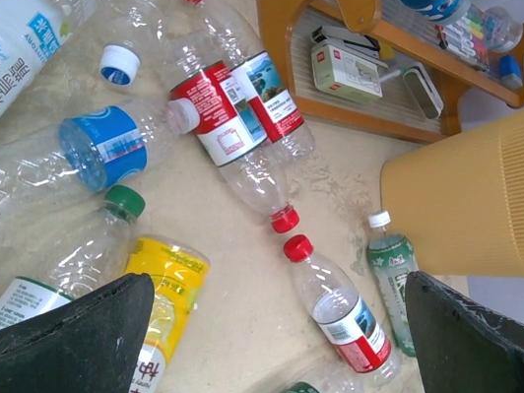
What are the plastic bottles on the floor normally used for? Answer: holding drinks
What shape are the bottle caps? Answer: They're short round cylinders.
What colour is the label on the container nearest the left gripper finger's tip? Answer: mostly yellow
I need the approach-axis distance from the fingertips to the red-capped bottle @ x=338, y=309. Answer: ~6.5 inches
How far apart sideways are the gripper tips and the red-capped bottle @ x=338, y=309, and in what direction? Answer: right by 2.1 inches
